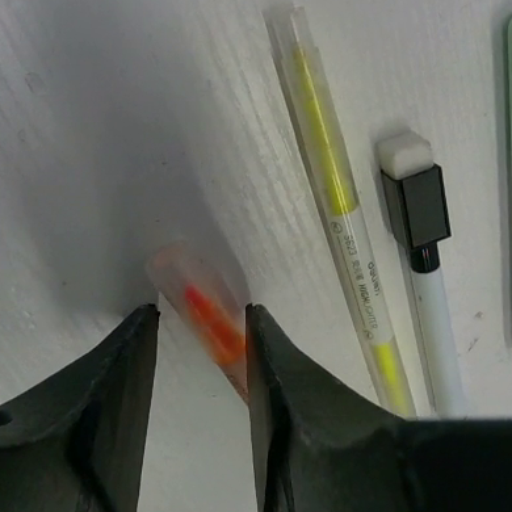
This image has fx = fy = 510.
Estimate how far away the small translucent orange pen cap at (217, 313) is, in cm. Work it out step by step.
True size: about 1.5 cm
Opposite edges: (195, 331), (235, 300)
Size in the image = sqrt((235 - 195)^2 + (331 - 300)^2) = 51 px
Depth = focal length * true size / size in the image = 510 * 1.5 / 51 = 15.0 cm
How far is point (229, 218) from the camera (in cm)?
14.2
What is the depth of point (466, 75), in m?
0.137
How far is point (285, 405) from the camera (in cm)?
8.1
